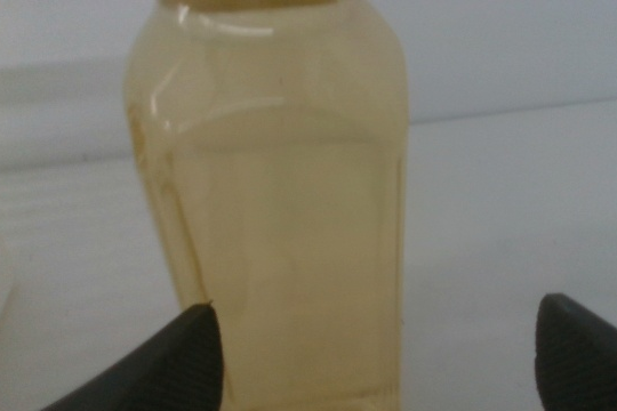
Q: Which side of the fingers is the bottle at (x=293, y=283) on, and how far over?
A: Left by 37 millimeters
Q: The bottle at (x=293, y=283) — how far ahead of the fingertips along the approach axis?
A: Around 118 millimeters
